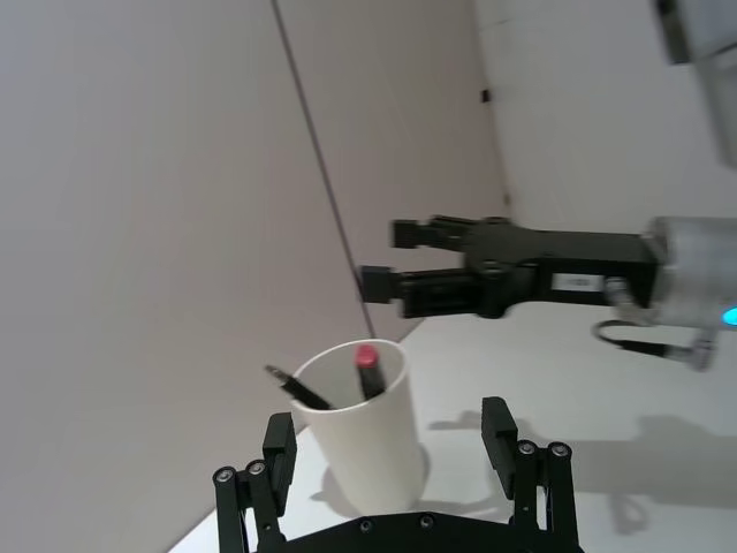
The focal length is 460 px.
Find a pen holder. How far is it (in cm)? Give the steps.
Position in the image: (366, 438)
Edges: (315, 436), (413, 420)
Apparent span = √((413 - 315)² + (436 - 420)²) = 99 px
Real span ≈ 6.9 cm
Distance = focal length × real span / apparent span = 460 × 6.9 / 99 = 32.1 cm
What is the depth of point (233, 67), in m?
0.400
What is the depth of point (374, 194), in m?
0.545
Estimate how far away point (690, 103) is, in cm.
57.2
